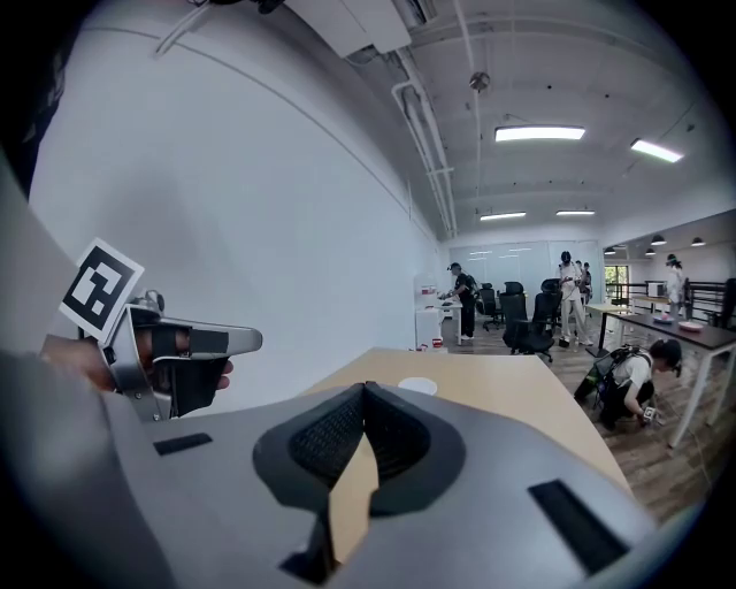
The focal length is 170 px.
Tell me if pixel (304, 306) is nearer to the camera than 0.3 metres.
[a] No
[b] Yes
a
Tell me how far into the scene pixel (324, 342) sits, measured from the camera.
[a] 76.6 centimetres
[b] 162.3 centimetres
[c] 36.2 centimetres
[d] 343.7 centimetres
a
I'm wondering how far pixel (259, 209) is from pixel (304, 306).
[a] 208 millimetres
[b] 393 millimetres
b
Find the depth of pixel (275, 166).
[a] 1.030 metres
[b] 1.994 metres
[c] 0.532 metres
c
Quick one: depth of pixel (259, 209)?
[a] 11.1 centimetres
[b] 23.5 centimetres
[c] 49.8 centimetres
c
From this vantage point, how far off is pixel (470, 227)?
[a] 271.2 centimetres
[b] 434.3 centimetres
b
